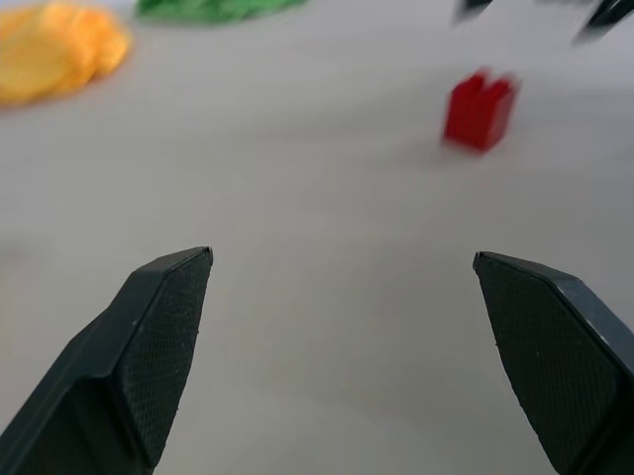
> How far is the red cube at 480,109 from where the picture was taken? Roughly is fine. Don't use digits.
two hundred fifty-seven millimetres
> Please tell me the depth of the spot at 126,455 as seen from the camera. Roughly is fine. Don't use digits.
sixty-two millimetres
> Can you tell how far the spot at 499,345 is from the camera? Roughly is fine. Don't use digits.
eighty-nine millimetres
